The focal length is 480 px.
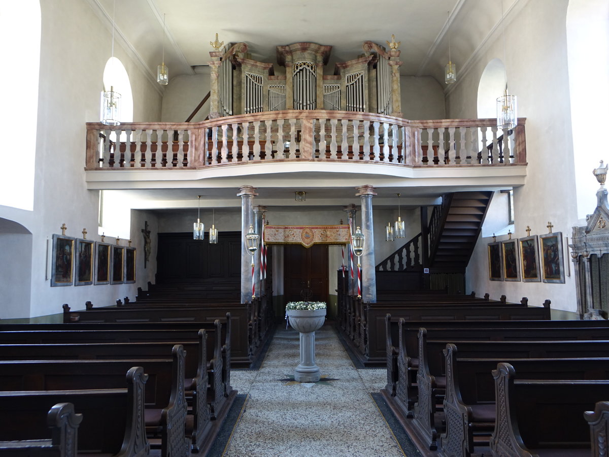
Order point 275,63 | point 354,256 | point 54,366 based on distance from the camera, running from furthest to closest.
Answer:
point 275,63 → point 354,256 → point 54,366

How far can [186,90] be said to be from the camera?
16469mm

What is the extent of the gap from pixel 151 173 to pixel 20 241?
315 centimetres

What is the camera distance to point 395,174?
10383 mm

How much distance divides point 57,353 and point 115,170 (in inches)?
260

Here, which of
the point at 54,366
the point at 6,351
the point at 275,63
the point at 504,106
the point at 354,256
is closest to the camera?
the point at 54,366

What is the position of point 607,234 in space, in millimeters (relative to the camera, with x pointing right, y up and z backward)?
(4681, -98, -7445)

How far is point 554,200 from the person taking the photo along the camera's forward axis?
929cm

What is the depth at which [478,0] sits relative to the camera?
466 inches

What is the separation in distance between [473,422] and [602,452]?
6.89 ft

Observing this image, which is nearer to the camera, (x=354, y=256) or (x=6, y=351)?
(x=6, y=351)

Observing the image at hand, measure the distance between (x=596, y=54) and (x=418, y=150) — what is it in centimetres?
372

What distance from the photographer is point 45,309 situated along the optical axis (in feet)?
29.1

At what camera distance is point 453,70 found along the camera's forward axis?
12.7 m

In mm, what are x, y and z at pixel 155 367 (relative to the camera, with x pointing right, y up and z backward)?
(-1337, -1242, -4309)

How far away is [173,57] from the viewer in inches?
600

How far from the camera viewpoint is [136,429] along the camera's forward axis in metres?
3.08

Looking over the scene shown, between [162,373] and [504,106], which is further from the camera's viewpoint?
[504,106]

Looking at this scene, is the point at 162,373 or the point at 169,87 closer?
the point at 162,373

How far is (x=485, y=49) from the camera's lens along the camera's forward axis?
12.8m

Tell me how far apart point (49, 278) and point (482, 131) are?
9435 mm

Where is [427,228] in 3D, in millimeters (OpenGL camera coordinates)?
(3838, 8, -15078)

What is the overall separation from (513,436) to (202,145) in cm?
909
